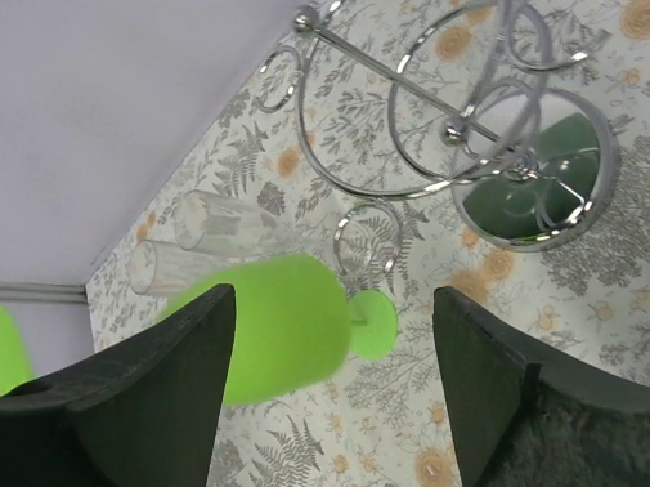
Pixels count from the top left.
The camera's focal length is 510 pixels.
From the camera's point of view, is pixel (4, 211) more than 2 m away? nope
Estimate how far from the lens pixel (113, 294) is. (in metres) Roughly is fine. about 0.97 m
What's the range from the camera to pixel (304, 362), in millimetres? about 269 mm
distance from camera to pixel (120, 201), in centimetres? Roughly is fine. about 93 cm
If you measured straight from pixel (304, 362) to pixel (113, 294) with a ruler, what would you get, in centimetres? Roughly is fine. about 81 cm
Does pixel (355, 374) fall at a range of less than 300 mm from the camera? nope
